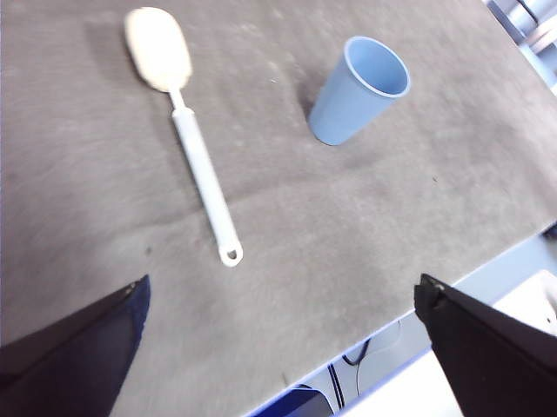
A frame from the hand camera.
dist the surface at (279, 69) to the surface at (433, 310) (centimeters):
43.6
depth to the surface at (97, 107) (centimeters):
37.1
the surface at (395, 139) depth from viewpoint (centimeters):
53.6
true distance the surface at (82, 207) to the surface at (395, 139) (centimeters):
39.1
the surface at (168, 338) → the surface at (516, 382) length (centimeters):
27.1
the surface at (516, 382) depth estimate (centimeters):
8.7
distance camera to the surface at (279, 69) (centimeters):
50.0
